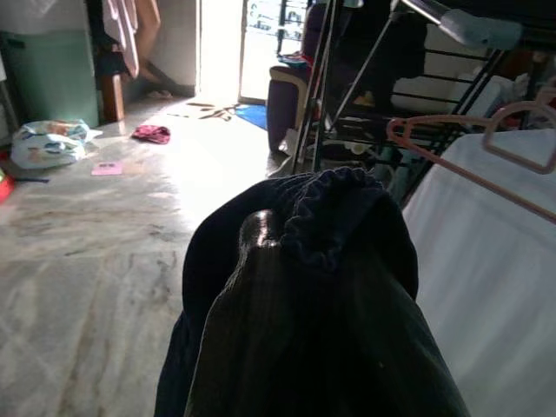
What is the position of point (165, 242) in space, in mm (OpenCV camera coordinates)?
(-412, 124, 1264)

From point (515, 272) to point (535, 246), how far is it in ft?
0.15

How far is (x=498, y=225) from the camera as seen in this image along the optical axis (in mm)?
479

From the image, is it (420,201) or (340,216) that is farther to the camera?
(420,201)

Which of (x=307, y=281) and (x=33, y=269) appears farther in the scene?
(x=33, y=269)

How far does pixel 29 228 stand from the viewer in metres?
1.25

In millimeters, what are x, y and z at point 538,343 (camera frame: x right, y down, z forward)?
(355, 185, 476)

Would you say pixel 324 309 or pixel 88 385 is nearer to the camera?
pixel 324 309

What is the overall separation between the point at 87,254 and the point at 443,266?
43.15 inches

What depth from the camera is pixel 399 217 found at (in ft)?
0.27

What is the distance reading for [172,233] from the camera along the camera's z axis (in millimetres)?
1316

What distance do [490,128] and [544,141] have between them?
64mm

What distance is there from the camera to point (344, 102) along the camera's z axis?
2.624 feet

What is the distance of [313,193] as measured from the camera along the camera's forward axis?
0.238 feet

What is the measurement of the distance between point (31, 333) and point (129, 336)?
24.5cm

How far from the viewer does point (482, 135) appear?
479mm

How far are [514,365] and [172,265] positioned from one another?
969mm

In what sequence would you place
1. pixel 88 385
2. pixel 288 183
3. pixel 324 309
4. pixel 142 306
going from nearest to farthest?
pixel 324 309, pixel 288 183, pixel 88 385, pixel 142 306

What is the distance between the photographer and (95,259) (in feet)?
3.78

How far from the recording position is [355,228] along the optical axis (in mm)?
71

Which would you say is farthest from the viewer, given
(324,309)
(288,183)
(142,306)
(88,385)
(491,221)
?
(142,306)

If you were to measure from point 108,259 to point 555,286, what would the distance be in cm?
116.9

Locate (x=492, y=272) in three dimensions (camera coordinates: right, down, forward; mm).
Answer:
(304, 91, 496)
